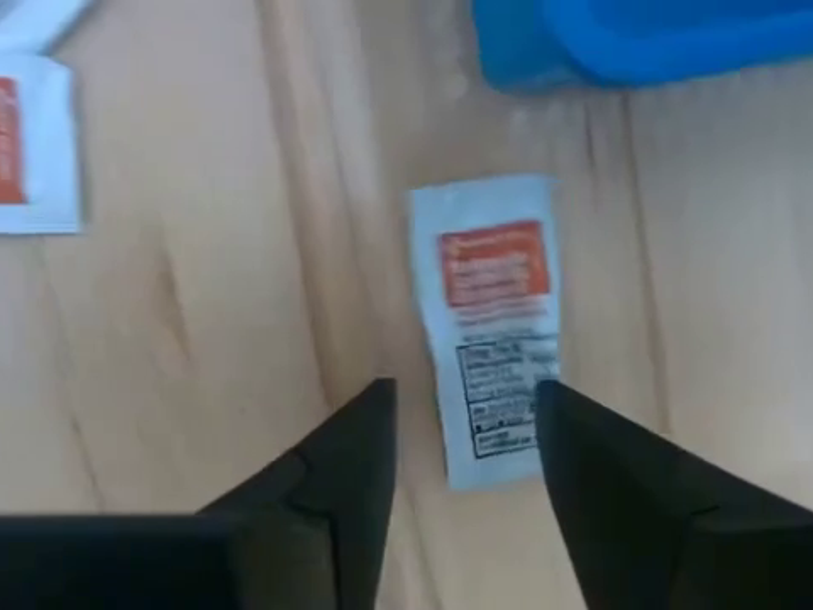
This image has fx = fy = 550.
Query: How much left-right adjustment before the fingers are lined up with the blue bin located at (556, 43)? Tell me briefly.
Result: Something like 0.2 in to the right.
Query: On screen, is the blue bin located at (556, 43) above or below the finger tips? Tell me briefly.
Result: In the picture, the blue bin located at (556, 43) is above the finger tips.
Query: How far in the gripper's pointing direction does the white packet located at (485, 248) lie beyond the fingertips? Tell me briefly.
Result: Roughly 0.6 in ahead of the tips.
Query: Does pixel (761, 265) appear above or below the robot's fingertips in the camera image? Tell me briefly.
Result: In the camera image, pixel (761, 265) is above the robot's fingertips.
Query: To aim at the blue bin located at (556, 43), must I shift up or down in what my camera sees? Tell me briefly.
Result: I'd say up.
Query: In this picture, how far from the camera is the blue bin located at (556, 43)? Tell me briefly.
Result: About 2.5 in from the camera.
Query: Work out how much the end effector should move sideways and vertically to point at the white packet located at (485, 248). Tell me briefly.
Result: About 0.2 in to the right and 1.1 in up.
